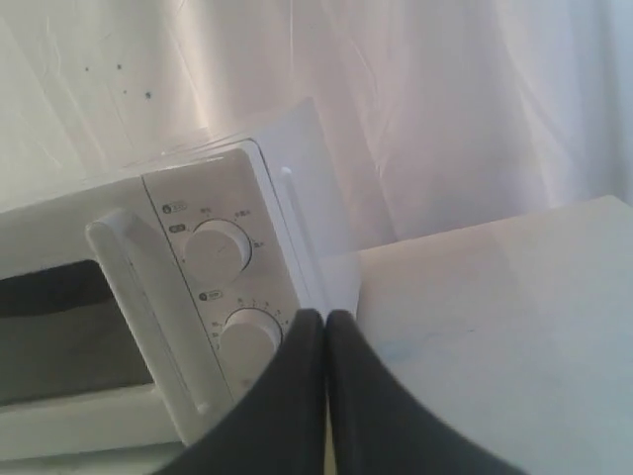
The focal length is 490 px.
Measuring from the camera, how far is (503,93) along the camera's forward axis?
0.697 m

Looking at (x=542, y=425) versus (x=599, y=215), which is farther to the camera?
(x=599, y=215)

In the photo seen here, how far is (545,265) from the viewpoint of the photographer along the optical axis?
56.7 centimetres

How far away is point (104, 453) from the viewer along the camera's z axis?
44.9 centimetres

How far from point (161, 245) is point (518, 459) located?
28.7cm

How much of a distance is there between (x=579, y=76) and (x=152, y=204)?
1.977 ft

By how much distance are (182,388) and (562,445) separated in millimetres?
273

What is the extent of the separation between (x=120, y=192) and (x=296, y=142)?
0.602ft

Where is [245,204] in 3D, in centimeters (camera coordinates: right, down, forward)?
(-4.8, -0.8, 33.8)

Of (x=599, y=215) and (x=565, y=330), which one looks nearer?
(x=565, y=330)

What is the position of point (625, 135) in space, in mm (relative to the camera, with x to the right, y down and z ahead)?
(434, -113, 688)

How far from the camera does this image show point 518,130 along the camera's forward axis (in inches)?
28.03

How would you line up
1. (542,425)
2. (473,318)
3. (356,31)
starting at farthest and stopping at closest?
(356,31)
(473,318)
(542,425)

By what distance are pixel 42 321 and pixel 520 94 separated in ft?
2.119

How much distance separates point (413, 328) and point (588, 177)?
0.398 meters

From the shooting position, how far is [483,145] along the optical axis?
728mm

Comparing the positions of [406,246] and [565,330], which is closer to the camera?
[565,330]

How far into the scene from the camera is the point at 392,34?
27.29 inches

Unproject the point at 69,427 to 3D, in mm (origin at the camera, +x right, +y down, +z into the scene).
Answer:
(-220, 190, 441)

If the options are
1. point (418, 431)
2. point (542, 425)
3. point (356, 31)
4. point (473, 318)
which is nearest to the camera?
point (418, 431)

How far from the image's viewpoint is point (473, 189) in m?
0.756

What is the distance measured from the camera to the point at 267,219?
341mm

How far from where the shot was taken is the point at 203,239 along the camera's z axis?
1.109 ft
